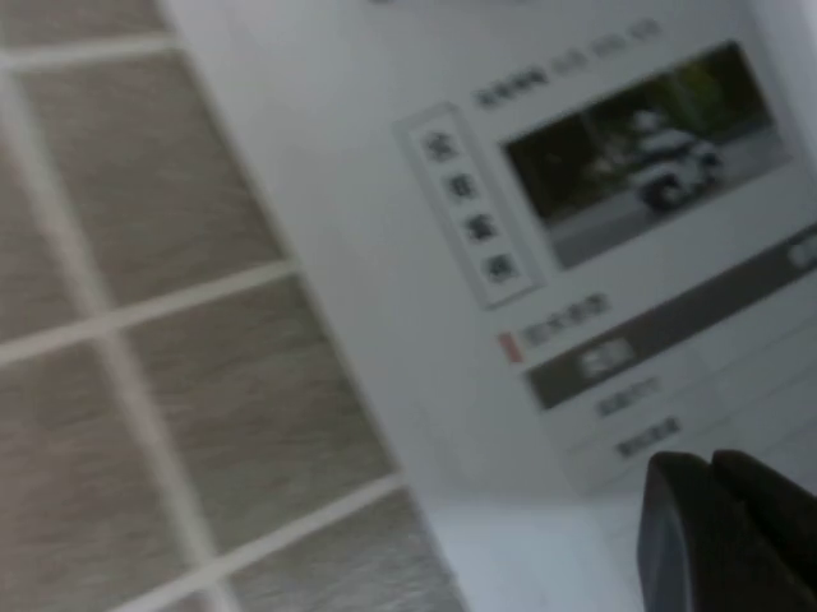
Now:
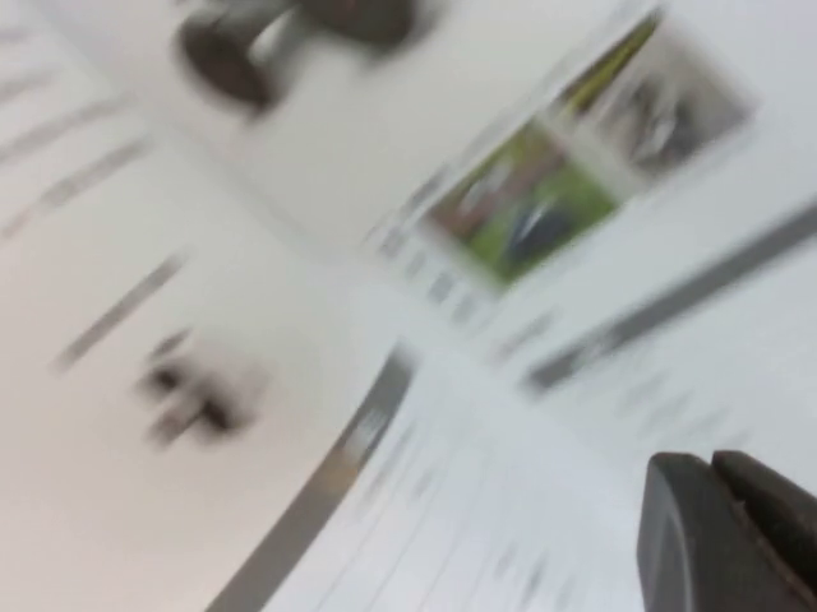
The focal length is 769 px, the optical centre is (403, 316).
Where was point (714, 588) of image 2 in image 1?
on the gripper
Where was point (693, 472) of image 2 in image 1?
on the gripper
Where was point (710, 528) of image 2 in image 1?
on the gripper
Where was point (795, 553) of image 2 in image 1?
on the gripper
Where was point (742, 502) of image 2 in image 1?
on the gripper
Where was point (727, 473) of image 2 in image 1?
on the gripper
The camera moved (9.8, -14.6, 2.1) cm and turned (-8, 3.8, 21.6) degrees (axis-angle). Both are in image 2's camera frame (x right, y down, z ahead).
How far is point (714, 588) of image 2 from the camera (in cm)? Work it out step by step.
Match in image 1: it moves with the camera, so can't triangulate
Depth by eye ≈ 7.6 cm
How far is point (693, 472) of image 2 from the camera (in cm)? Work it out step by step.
Match in image 1: it moves with the camera, so can't triangulate
Depth by eye ≈ 10.2 cm
